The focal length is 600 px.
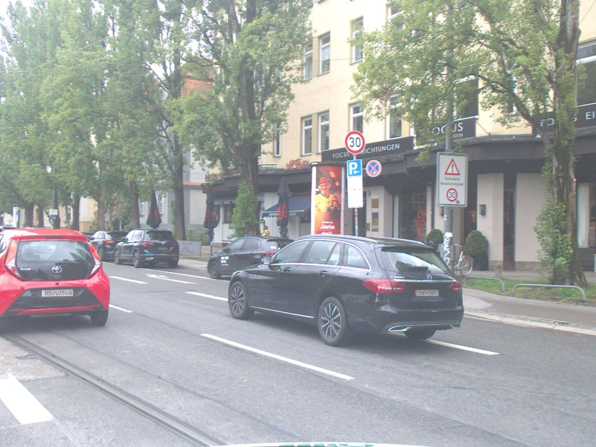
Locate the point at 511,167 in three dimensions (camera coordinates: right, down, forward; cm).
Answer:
(803, -199, 2263)

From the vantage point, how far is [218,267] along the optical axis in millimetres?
20375

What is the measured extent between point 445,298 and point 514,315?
5090mm

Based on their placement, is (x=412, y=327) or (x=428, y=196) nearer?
(x=412, y=327)

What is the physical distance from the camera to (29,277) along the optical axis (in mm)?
8366

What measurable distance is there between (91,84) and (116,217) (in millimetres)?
32035

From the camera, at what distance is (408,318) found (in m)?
7.21

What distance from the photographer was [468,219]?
29008 millimetres

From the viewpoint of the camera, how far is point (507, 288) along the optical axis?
56.2 feet

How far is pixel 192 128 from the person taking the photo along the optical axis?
26035 millimetres

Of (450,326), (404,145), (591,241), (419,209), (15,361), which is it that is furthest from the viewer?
(419,209)

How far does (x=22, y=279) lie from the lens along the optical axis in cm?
826

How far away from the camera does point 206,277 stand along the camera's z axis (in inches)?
827

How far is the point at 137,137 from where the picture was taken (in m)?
36.8

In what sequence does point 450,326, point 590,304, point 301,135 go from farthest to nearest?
1. point 301,135
2. point 590,304
3. point 450,326

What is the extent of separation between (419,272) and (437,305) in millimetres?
427

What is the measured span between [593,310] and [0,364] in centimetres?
1103

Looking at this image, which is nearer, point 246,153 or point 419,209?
point 246,153

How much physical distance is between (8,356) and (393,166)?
890 inches

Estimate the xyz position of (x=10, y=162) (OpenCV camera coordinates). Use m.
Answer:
(-32.67, -6.60, 68.26)

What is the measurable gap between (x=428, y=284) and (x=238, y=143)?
70.3ft

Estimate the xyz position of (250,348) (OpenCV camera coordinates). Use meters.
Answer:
(-0.61, 1.54, 7.74)

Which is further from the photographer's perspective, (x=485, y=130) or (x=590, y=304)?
(x=485, y=130)
